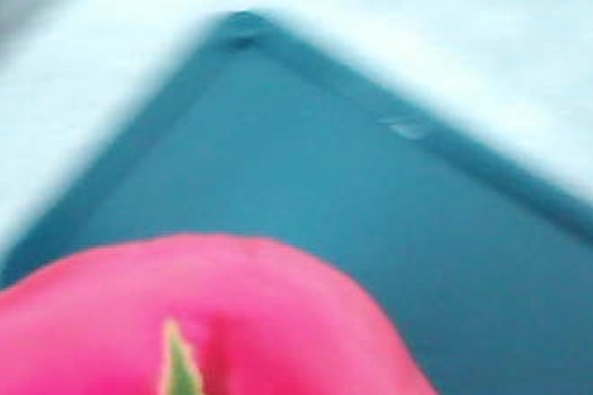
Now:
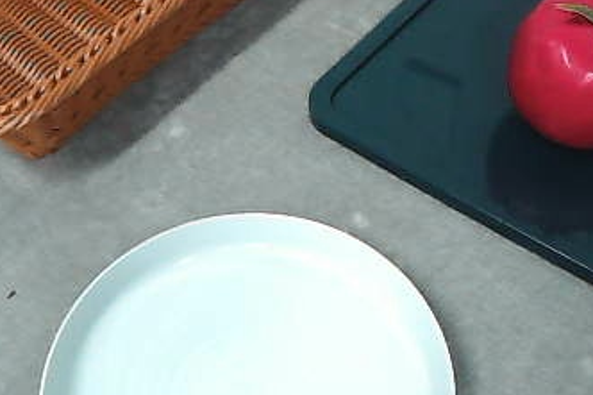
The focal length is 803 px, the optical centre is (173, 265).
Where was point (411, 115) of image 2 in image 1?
hidden
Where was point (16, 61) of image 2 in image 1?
out of view
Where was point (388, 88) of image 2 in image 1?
hidden
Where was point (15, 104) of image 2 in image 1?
out of view
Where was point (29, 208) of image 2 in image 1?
out of view
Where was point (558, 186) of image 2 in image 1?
out of view
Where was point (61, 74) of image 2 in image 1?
out of view
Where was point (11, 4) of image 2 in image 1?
out of view
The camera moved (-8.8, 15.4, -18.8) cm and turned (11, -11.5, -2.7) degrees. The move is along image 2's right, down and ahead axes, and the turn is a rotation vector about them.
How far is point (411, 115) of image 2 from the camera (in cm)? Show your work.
Same point in image 1: hidden, so can't triangulate
Depth ≈ 44.2 cm
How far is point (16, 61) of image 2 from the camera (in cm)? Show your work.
Same point in image 1: out of view, so can't triangulate
Depth ≈ 51.7 cm
